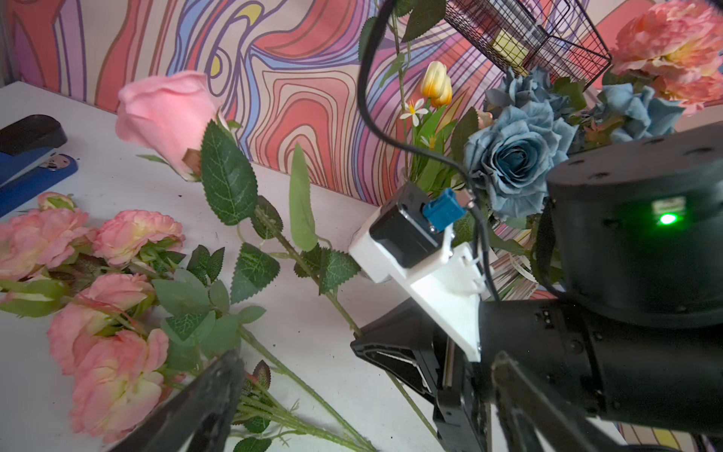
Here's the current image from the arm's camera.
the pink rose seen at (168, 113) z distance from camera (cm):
14.1
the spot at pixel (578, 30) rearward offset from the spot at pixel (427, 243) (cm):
40.2
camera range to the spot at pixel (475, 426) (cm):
13.7
